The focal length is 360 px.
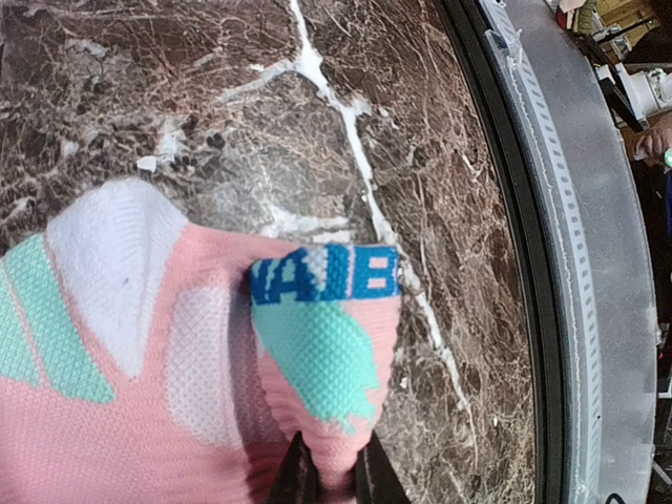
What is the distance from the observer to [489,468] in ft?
0.486

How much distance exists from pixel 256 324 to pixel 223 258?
0.020 meters

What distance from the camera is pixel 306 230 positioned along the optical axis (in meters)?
0.117

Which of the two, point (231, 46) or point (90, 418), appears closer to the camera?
point (90, 418)

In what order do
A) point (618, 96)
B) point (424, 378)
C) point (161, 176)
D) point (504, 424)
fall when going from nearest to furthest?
point (161, 176) → point (424, 378) → point (504, 424) → point (618, 96)

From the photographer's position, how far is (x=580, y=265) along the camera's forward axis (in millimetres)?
230

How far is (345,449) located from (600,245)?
32.1 cm

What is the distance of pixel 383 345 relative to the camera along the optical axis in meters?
0.079

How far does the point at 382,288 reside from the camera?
80 mm

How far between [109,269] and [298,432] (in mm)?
57

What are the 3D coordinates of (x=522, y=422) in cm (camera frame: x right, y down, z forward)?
(11.0, 9.5, 16.7)

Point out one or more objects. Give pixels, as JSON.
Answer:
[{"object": "blue band", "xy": [334, 274]}]

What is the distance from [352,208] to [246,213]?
0.040 meters

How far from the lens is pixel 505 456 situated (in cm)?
15.6

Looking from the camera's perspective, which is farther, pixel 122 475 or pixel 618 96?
pixel 618 96

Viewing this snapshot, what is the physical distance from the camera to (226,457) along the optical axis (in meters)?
0.080

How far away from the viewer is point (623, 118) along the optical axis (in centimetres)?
53.1

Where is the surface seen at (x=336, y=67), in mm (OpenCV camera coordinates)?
(4, -78, 137)
